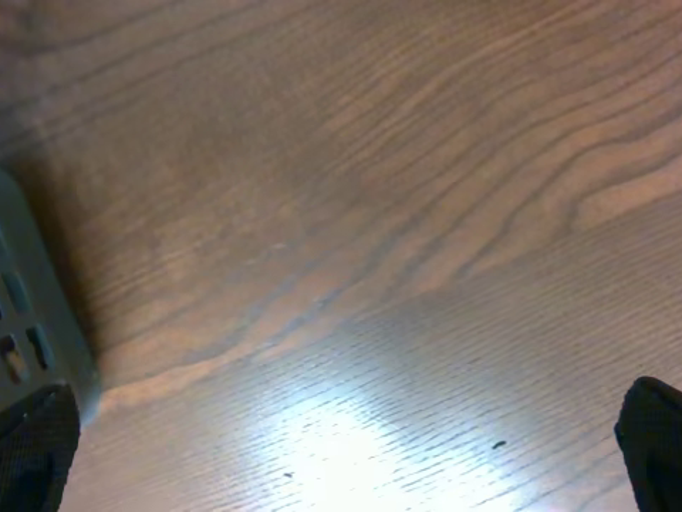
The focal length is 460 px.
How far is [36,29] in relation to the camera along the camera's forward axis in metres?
0.31

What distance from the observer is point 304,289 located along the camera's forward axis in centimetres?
30.2

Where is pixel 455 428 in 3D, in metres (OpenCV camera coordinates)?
(0.075, 0.113, 0.300)

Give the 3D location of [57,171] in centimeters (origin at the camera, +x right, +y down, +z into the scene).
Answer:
(-19.4, -5.8, 31.6)

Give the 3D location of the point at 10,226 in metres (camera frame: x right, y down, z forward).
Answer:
(-0.209, -0.018, 0.291)

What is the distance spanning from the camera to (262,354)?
1.022ft

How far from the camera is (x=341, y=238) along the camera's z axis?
0.970 feet

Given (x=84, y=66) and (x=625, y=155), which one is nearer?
(x=625, y=155)

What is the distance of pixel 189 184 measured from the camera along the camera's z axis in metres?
0.30

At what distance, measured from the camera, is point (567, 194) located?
0.27 meters

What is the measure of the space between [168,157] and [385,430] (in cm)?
23.1

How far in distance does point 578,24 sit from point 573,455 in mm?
264

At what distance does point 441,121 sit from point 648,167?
12.4cm

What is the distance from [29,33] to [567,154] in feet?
1.17

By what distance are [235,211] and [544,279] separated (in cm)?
20.1

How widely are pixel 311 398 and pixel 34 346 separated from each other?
17.2 centimetres

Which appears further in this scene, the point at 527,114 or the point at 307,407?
the point at 307,407

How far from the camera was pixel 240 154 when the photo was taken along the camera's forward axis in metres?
0.30

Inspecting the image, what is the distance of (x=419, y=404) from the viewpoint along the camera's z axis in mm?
301

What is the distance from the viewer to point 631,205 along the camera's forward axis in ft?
0.89
